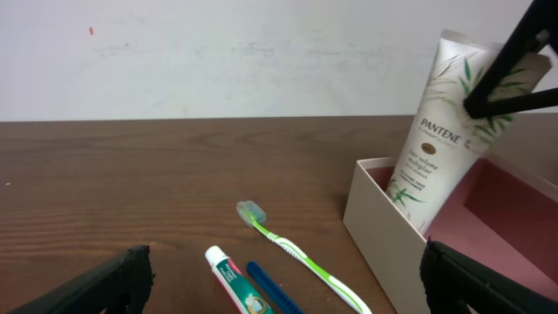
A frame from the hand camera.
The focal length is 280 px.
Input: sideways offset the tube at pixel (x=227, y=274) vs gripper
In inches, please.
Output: 1.9 inches left
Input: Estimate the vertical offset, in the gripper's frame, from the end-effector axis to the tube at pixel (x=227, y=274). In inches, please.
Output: 5.5 inches down
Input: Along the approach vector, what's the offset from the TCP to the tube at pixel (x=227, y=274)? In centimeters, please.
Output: 11.6 centimeters
